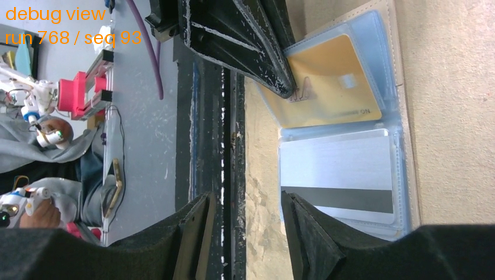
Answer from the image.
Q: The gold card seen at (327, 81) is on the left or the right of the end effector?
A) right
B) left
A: A
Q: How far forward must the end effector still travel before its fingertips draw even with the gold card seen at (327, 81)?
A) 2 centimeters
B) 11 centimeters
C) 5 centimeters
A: C
